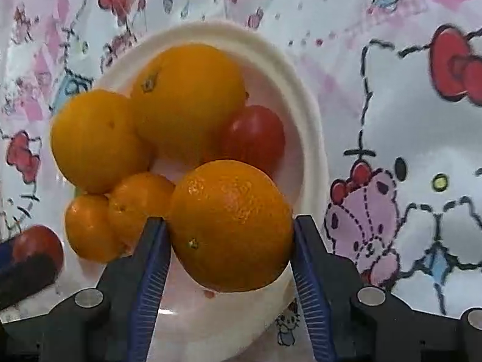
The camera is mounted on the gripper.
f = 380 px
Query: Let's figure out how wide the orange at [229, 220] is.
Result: Around 37 mm.
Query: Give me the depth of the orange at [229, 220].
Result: Around 103 mm.
